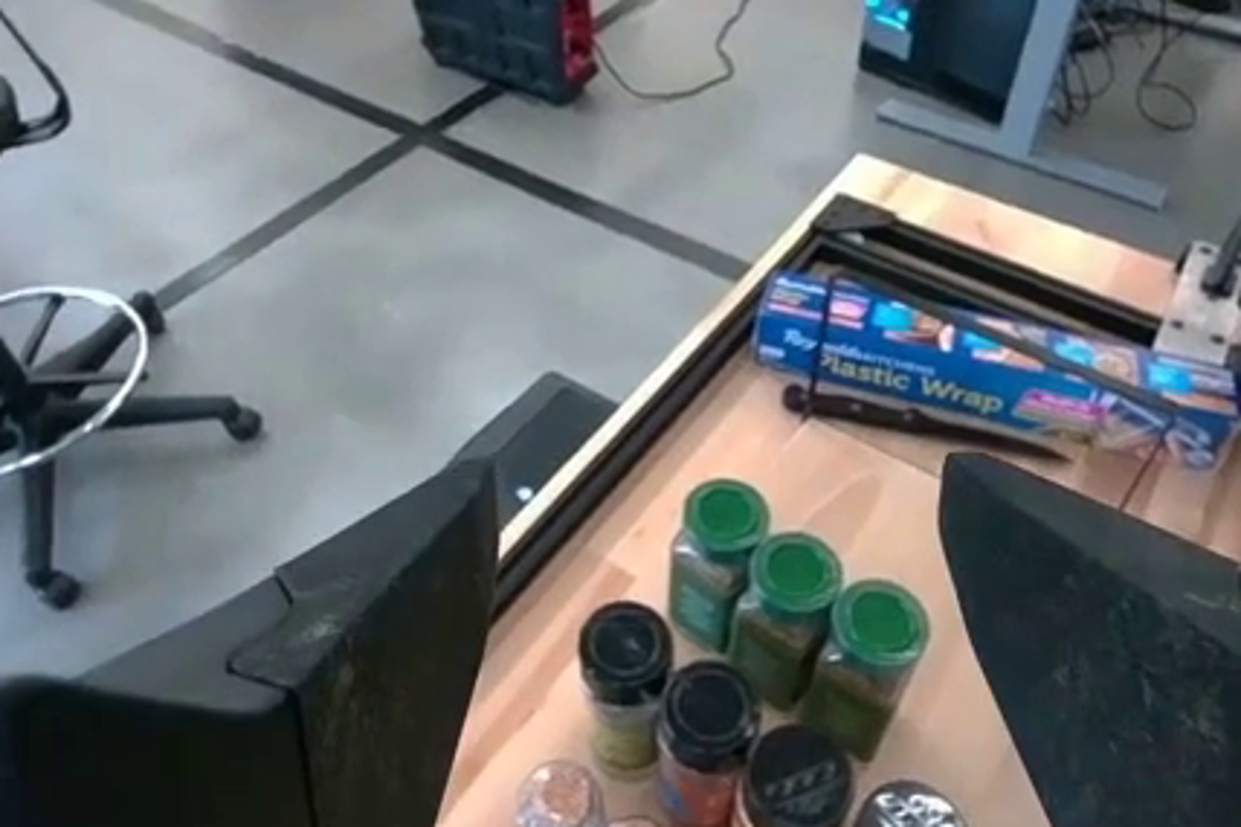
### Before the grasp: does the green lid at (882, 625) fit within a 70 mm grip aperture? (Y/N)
Y

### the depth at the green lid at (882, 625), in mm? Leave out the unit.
436

